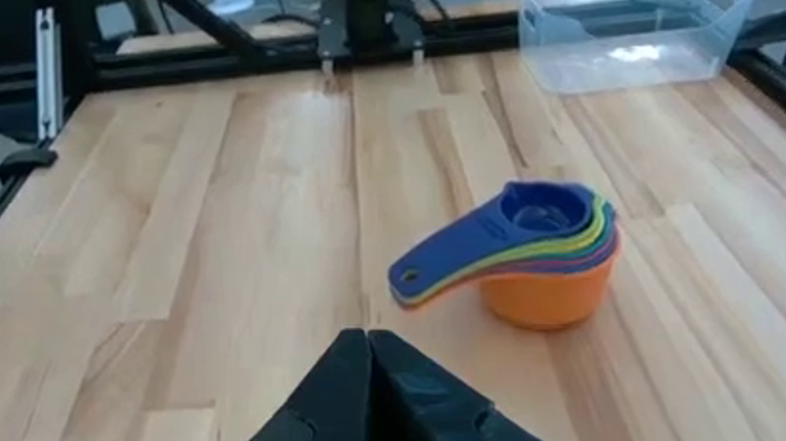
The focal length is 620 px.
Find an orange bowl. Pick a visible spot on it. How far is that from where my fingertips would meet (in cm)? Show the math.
Where the fingertips would meet: pixel (373, 354), depth ≈ 10.9 cm
Orange bowl: pixel (537, 300), depth ≈ 37.3 cm
Ahead = object depth - fingertip depth = 37.3 - 10.9 = 26.4 cm
Right of the fingertips ≈ 12.5 cm
Down from the fingertips ≈ 1.3 cm
Total distance = √(ahead² + right² + down²) = √(26.4² + 12.5² + 1.3²) = 29.2 cm
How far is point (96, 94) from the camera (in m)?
0.780
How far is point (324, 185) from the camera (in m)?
0.555
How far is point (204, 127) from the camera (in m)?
0.672
